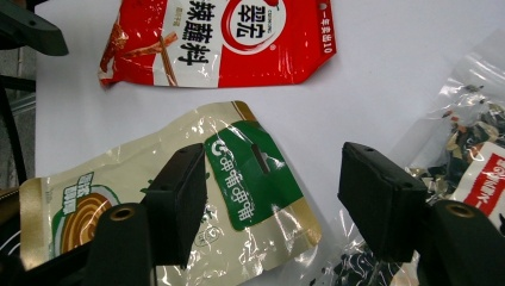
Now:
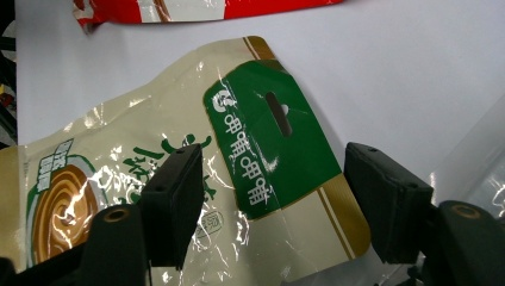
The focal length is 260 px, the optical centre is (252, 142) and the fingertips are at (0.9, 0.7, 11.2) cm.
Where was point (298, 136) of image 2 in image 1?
[274, 174]
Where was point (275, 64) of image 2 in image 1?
[256, 124]
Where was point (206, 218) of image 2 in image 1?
[206, 232]
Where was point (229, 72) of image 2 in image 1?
[223, 127]
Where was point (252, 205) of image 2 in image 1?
[241, 220]
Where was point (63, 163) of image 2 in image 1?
[87, 191]
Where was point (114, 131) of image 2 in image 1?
[131, 167]
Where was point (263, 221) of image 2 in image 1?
[250, 230]
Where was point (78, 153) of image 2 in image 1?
[100, 183]
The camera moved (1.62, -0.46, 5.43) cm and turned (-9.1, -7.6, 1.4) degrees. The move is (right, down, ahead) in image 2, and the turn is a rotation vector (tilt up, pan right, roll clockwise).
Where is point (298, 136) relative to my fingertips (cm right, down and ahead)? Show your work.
In image 1: (274, 174)
Lens distortion: small
Without the rotation = (274, 174) rotated by (9.1, 7.6, -1.4) degrees = (309, 132)
Disparity in x = 309 - 298 = 11 px
Pixels from centre = 309 - 252 = 57 px
Depth = (focal length · move right - pixels from centre · move ahead) / disparity = (260 · 1.62 - 57 · 5.43) / 11 = (421.2 - 309.51) / 11 = 111.69 / 11 = 10.2 cm
Right of the camera = (x - centre x) · depth / focal length = (298 - 252) · 10.2 / 260 = 1.8 cm
Down from the camera = (y - centre y) · depth / focal length = (136 - 142) · 10.2 / 260 = -0.2 cm
From the fingertips = (right, down, depth) - fingertips = (1.8, -0.2, 10.2) - (0.9, 0.7, 11.2) = (0.9, -0.9, -1.0) cm
Is that point where the fingertips would close? maybe
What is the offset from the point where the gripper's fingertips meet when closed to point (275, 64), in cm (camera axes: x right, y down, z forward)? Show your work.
In image 1: (256, 124)
Lens distortion: small
Without the rotation = (256, 124) rotated by (9.1, 7.6, -1.4) degrees = (290, 81)
Disparity in y = 81 - 64 = 17 px
Pixels from centre = 81 - 142 = -61 px
Depth = (focal length · move down - pixels from centre · move ahead) / disparity = (260 · (-0.46) - (-61) · 5.43) / 17 = (-119.6 - (-331.23)) / 17 = 211.63 / 17 = 12.4 cm
Right of the camera = (x - centre x) · depth / focal length = (275 - 252) · 12.4 / 260 = 1.1 cm
Down from the camera = (y - centre y) · depth / focal length = (64 - 142) · 12.4 / 260 = -3.7 cm
From the fingertips = (right, down, depth) - fingertips = (1.1, -3.7, 12.4) - (0.9, 0.7, 11.2) = (0.2, -4.4, 1.2) cm
Is that point where the fingertips would close? no
